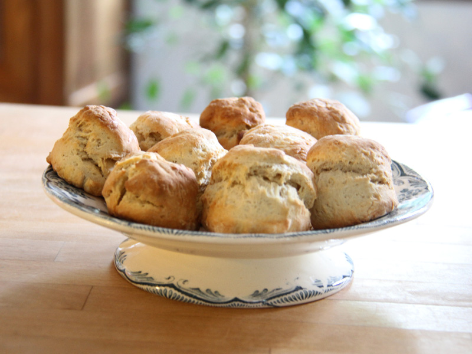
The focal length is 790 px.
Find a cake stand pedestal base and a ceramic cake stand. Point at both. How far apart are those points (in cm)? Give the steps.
Cake stand pedestal base: at (235, 276), depth ≈ 45.8 cm
Ceramic cake stand: at (237, 252), depth ≈ 42.0 cm
Offset in the image plane ≈ 1.7 cm
Depth offset = 45.8 − 42.0 = 3.8 cm
Total distance = √(offset in the image plane² + depth offset²) = √(1.7² + 3.8²) = 4.2 cm
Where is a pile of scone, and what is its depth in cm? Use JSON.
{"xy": [230, 168], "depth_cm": 43.8}
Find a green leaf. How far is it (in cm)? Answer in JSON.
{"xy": [139, 25], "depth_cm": 129.6}
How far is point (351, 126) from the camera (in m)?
0.54
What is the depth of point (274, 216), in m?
0.42
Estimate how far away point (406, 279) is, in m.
0.49
